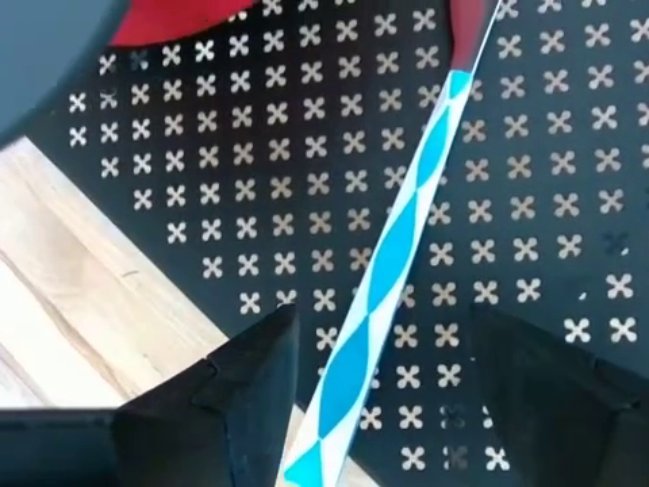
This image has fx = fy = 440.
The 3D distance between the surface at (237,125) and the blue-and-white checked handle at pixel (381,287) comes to 6.6 cm.
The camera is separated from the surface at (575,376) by 6.5 cm.
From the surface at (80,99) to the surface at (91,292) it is 18.8 cm.
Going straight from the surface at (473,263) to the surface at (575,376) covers 5.7 cm.
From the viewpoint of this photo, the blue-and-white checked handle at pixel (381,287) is 12.0 cm away.
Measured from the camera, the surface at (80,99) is 14.5 cm away.
